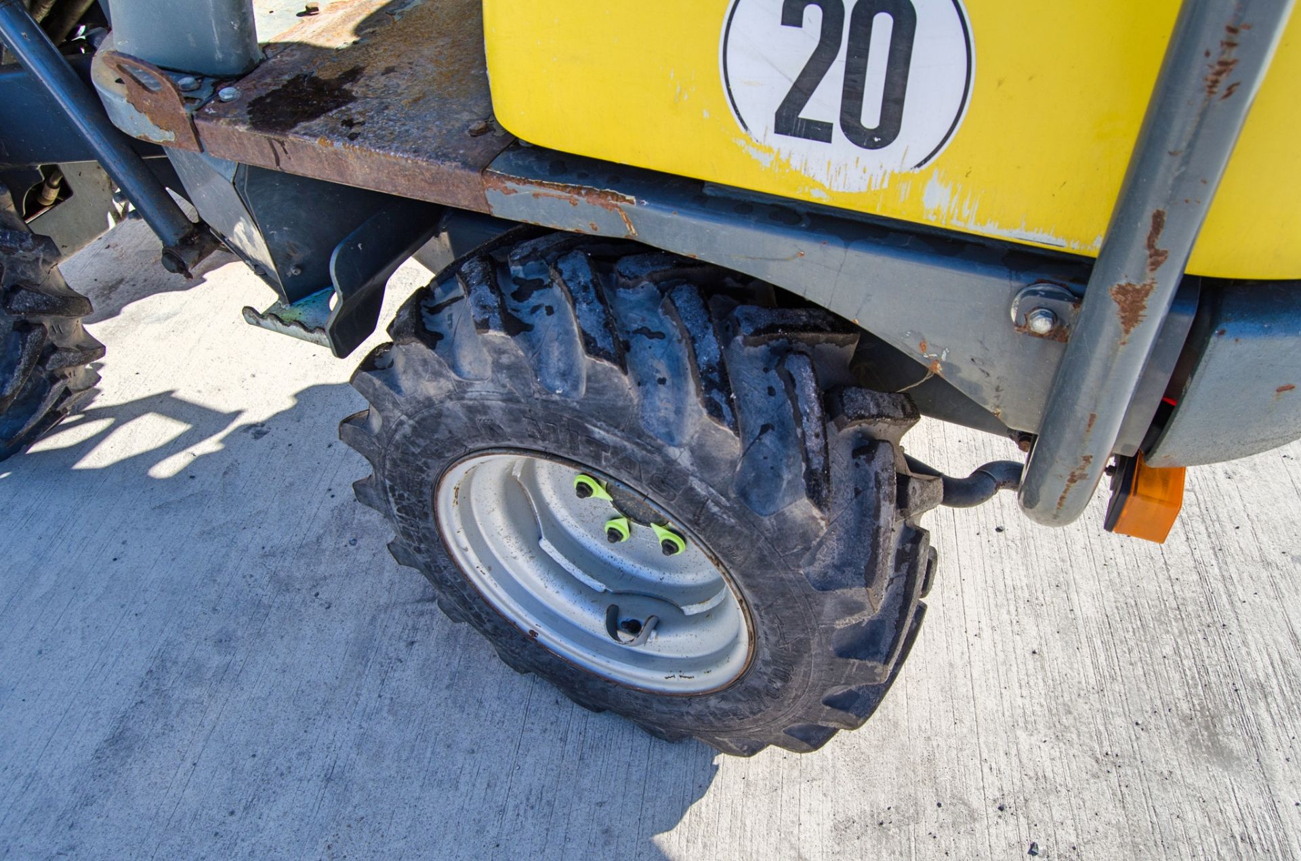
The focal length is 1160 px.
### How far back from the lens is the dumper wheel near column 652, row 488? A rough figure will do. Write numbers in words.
One hundred twenty-seven centimetres

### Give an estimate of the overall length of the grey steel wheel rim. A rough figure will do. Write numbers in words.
Fifty centimetres

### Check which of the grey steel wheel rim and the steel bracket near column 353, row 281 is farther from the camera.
The grey steel wheel rim

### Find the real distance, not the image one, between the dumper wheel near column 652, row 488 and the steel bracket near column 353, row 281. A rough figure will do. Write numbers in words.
Forty-six centimetres

